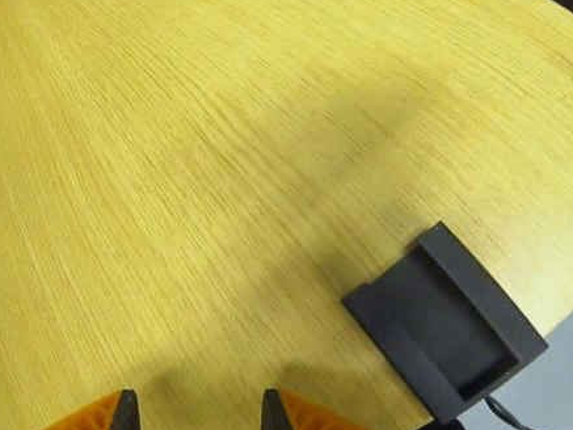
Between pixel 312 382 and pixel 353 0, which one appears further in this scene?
pixel 353 0

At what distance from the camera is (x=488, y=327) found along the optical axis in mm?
151

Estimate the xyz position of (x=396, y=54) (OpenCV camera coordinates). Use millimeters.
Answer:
(66, -99, 215)

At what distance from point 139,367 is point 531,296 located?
0.202 m

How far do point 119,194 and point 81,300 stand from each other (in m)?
0.081

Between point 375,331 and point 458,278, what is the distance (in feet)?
0.130

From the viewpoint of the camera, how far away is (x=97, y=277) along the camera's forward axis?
0.769 ft

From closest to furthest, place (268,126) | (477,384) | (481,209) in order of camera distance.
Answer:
(477,384) → (481,209) → (268,126)

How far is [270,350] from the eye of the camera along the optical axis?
0.623 feet

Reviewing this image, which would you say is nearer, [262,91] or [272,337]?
[272,337]

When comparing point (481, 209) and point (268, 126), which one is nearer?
point (481, 209)

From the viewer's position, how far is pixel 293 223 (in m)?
0.207

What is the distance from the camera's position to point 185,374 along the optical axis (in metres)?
0.198

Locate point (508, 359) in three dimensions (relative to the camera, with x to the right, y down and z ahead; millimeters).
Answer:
(92, 62, 141)

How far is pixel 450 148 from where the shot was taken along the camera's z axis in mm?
191

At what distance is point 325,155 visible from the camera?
21.2 centimetres

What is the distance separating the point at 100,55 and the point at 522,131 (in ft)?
1.029

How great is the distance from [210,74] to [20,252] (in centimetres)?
20.1

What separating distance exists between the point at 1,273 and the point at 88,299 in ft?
0.326

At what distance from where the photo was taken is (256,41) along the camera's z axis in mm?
252

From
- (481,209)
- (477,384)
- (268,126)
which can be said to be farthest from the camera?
(268,126)

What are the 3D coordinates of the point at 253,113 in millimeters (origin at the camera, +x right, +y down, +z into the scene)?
(-17, -66, 234)

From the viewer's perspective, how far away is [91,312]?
0.228 meters
